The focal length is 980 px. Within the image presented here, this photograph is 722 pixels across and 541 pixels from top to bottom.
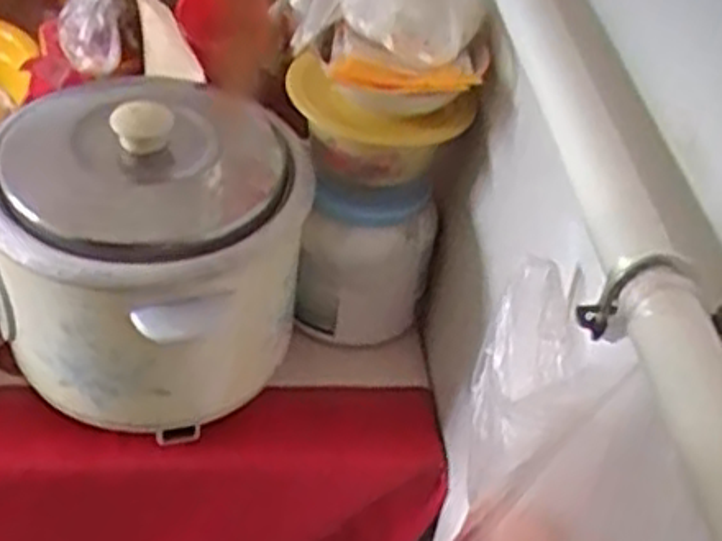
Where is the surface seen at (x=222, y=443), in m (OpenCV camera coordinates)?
(-0.118, 0.147, 0.839)

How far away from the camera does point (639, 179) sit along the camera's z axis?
16.92 inches

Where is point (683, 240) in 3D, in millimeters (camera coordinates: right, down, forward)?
(135, -13, 411)

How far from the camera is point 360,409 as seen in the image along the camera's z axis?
82.5 centimetres

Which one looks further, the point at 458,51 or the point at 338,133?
the point at 338,133

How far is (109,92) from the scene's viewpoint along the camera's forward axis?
74.0 cm

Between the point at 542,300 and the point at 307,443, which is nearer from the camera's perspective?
the point at 542,300

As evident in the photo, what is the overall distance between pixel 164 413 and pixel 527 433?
31.3 cm

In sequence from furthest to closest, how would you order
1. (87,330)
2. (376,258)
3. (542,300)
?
1. (376,258)
2. (87,330)
3. (542,300)

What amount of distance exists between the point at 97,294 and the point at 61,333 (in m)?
0.07

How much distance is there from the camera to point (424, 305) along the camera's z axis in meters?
0.84

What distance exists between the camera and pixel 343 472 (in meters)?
0.81

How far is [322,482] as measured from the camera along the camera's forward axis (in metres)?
0.81

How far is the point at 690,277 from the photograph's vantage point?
39.3cm

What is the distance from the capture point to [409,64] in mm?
661

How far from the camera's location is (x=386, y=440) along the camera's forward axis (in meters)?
0.81

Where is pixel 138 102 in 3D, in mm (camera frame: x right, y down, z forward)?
(-158, -120, 703)

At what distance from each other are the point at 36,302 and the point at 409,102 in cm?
29.2

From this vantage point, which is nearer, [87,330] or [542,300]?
[542,300]

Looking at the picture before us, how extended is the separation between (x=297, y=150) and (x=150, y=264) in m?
0.16

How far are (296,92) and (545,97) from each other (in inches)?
11.88

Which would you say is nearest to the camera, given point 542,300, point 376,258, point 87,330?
point 542,300

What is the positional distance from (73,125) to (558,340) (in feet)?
1.26
